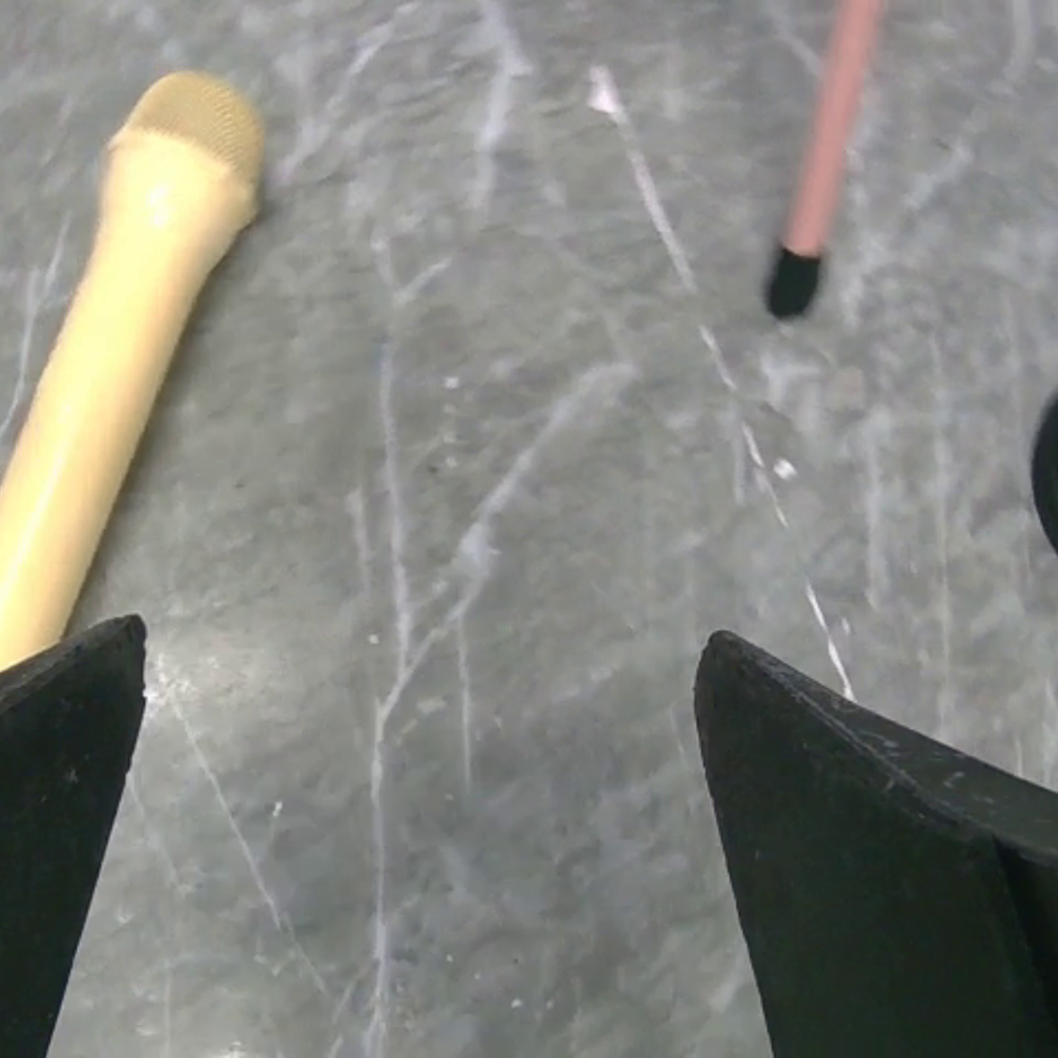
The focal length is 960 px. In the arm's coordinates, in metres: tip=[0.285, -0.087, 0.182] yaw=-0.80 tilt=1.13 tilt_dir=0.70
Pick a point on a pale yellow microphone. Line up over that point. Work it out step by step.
Pale yellow microphone: pixel (188, 142)
Going straight down, the gripper lands at: (359, 707)
Error right in the image ≈ -0.061 m
Error up in the image ≈ 0.170 m
Image right, in the arm's axes = (cos(yaw), sin(yaw)) = (cos(-0.80), sin(-0.80)) = (0.697, -0.717)
Image up, in the arm's axes = (-sin(yaw), cos(yaw)) = (0.717, 0.697)
Move = error right * image right + error up * image up = -0.061 * (0.697, -0.717) + 0.170 * (0.717, 0.697) = (0.079, 0.162) m
Target = tip + move = (0.285, -0.087) + (0.079, 0.162) = (0.364, 0.075) m
Distance to move = sqrt(0.079^2 + 0.162^2) = 0.180 m
Lined up before the move (within 0.02 m)? 0.180 >= 0.02, so no
